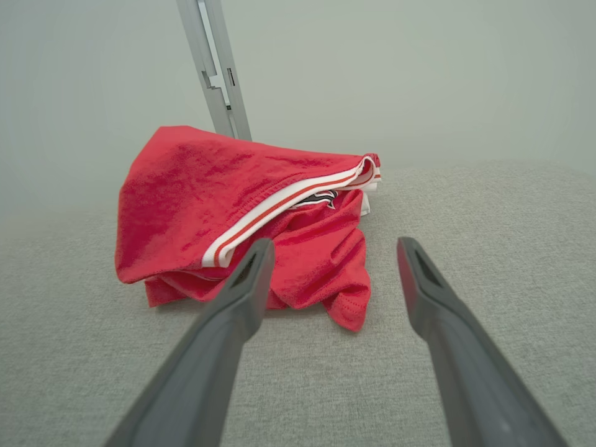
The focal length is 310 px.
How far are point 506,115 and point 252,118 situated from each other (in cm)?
58.5

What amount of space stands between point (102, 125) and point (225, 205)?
2.198 feet

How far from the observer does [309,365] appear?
0.649 feet

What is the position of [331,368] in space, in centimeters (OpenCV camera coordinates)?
(2.2, 9.2, 19.4)

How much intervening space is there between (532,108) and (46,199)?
1241 millimetres

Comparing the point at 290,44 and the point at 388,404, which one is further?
the point at 290,44

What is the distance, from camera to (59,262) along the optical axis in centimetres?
34.3

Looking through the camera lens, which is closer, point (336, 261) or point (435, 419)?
point (435, 419)

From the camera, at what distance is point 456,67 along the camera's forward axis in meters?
0.62

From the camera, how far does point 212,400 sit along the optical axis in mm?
63

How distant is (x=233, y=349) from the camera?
7.4 cm

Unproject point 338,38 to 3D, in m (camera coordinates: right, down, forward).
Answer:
(0.081, -0.373, 0.609)

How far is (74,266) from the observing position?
331 mm

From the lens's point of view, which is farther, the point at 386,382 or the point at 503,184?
the point at 503,184

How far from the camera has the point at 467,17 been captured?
0.57 meters

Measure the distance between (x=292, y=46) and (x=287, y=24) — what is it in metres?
0.04

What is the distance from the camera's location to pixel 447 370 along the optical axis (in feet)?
0.22

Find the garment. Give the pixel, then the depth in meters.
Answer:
(207, 204), 0.236 meters
